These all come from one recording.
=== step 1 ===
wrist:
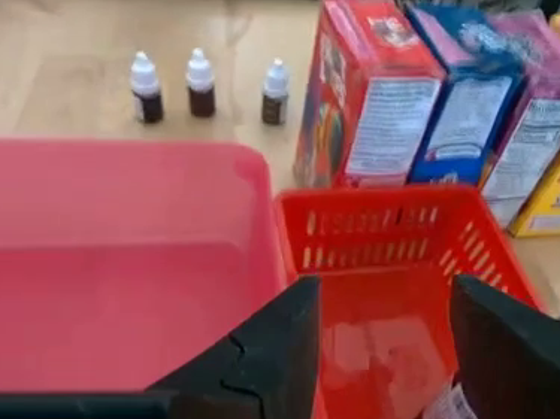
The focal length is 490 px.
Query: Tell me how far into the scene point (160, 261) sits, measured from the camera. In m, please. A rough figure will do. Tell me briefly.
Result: The camera is 0.28 m from point (160, 261).
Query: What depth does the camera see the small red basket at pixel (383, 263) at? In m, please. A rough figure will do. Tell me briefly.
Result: Roughly 0.28 m.
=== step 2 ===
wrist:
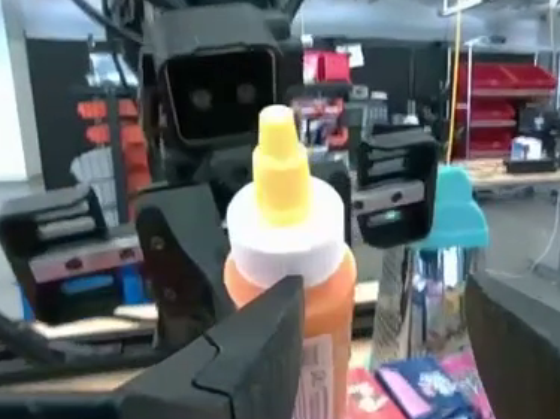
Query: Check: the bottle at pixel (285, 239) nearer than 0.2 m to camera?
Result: yes
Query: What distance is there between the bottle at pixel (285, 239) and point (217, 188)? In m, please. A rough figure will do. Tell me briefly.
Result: ~0.10 m
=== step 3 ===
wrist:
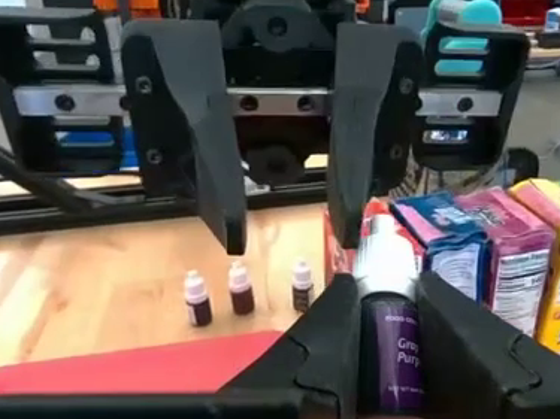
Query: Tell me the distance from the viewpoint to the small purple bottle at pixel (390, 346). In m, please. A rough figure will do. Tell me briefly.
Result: About 0.09 m.
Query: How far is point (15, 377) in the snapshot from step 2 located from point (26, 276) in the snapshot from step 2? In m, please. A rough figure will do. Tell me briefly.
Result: Somewhere around 0.43 m.
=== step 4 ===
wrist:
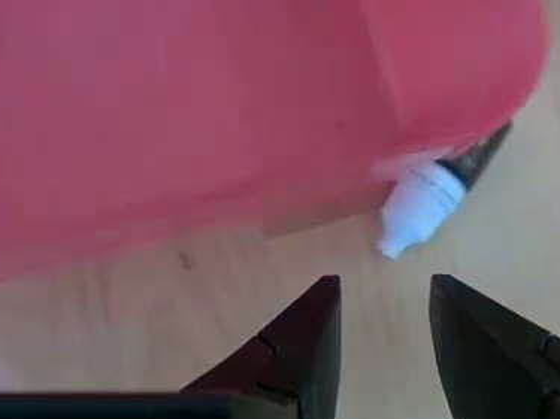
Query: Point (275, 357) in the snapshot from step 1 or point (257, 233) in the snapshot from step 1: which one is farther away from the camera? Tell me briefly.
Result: I'd go with point (257, 233) in the snapshot from step 1.
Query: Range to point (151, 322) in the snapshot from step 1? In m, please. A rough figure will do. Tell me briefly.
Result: Roughly 0.25 m from the viewpoint.
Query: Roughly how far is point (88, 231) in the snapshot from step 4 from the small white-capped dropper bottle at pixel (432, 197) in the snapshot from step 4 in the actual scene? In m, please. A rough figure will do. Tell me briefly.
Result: Around 0.10 m, point to point.
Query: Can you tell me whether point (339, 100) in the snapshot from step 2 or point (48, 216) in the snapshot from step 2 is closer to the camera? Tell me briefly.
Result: Point (48, 216) in the snapshot from step 2 sits closer.
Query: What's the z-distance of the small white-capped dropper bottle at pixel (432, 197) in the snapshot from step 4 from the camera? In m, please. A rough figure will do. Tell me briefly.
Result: I'd say 0.12 m.
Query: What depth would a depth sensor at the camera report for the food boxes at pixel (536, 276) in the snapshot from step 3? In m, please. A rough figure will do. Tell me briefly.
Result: That's 0.29 m.
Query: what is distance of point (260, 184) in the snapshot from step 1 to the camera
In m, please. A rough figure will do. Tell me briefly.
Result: About 0.24 m.
